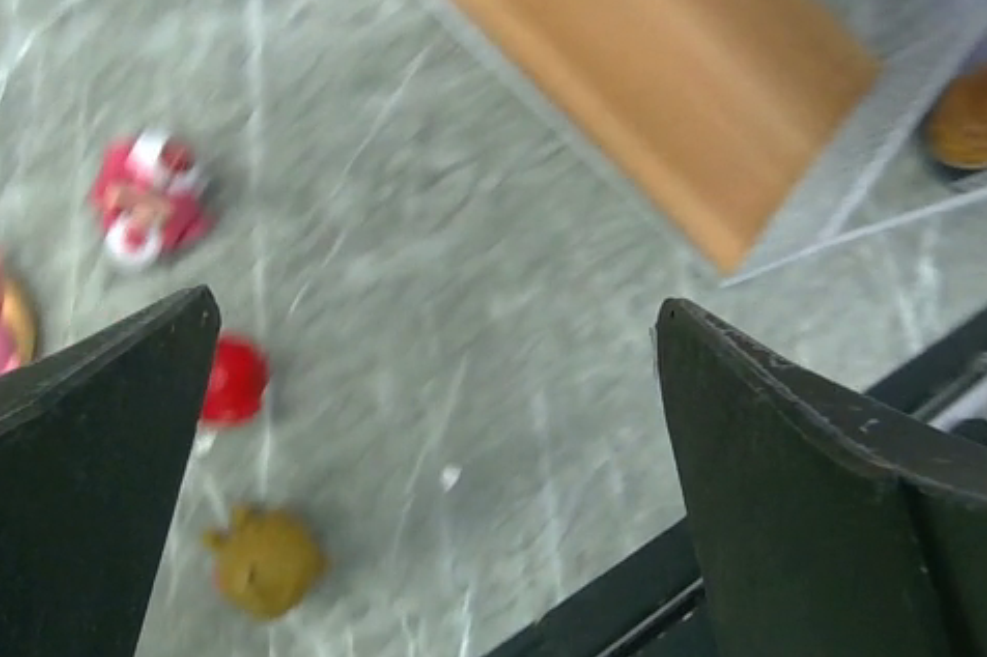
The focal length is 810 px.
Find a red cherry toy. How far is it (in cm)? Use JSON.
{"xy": [241, 372], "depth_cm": 30.2}
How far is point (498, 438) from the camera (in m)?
0.374
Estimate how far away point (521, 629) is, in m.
0.355
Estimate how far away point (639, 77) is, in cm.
43.9
